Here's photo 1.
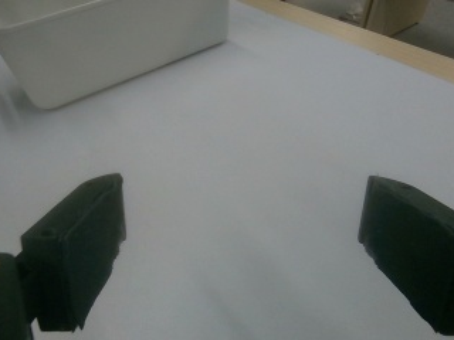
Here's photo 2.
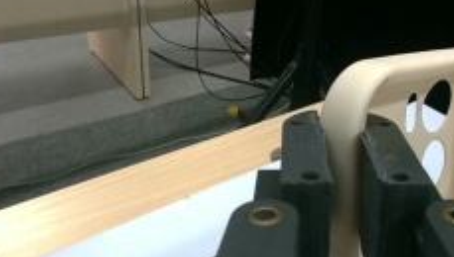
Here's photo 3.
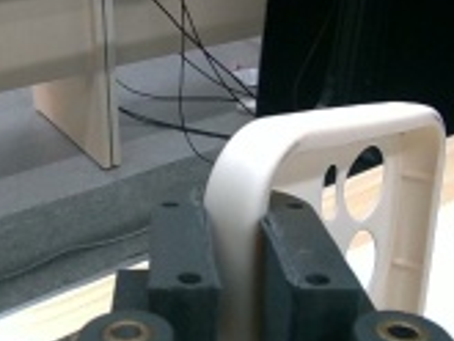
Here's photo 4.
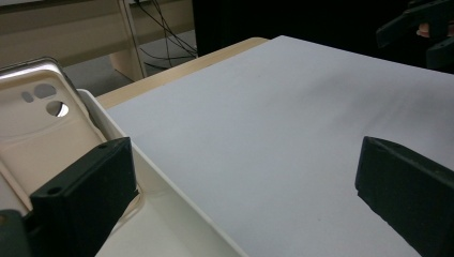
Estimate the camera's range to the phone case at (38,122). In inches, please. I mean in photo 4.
The camera sees the phone case at (38,122) at a depth of 8.8 inches.
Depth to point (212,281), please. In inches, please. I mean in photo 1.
Seen from the camera, point (212,281) lies at a depth of 7.8 inches.
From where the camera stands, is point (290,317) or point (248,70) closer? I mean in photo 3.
From the camera's viewpoint, the closer of point (290,317) and point (248,70) is point (290,317).
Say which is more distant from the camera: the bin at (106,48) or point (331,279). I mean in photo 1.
Between the bin at (106,48) and point (331,279), the greater distance from the camera belongs to the bin at (106,48).
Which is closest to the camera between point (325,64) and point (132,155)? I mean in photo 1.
The nearer to the camera, of point (325,64) and point (132,155), is point (132,155).
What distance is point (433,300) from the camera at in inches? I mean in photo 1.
The camera is separated from point (433,300) by 2.8 inches.
